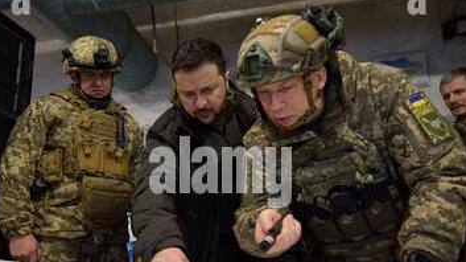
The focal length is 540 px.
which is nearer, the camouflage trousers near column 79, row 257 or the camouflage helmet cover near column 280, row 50 the camouflage helmet cover
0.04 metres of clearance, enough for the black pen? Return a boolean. true
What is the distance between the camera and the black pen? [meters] 1.35 metres
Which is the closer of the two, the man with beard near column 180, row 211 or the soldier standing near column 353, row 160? the soldier standing
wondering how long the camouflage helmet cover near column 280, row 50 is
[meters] 0.24 metres
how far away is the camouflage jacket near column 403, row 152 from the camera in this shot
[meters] 1.46 metres
